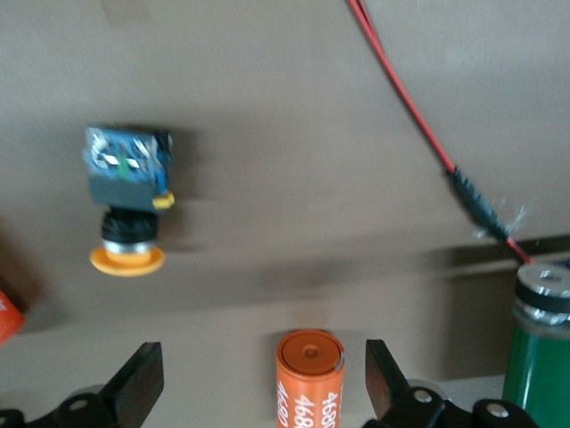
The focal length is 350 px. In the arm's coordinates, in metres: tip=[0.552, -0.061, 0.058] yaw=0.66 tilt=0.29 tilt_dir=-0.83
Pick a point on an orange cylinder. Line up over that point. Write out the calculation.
Orange cylinder: pixel (309, 354)
Where the gripper would land: (269, 273)
Gap right in the picture ≈ 0.025 m
Gap up in the picture ≈ -0.047 m
Picture right, in the arm's axes = (cos(yaw), sin(yaw)) = (cos(0.66), sin(0.66)) = (0.790, 0.613)
Picture up, in the arm's axes = (-sin(yaw), cos(yaw)) = (-0.613, 0.790)
Move = gap right · picture right + gap up · picture up = 0.025 · (0.790, 0.613) + (-0.047) · (-0.613, 0.790) = (0.049, -0.022) m
Target = tip + move = (0.552, -0.061) + (0.049, -0.022) = (0.601, -0.083) m
Distance to move = √(0.049² + (-0.022)²) = 0.054 m
Already lined up (within 0.02 m)? 0.054 ≥ 0.02, so no
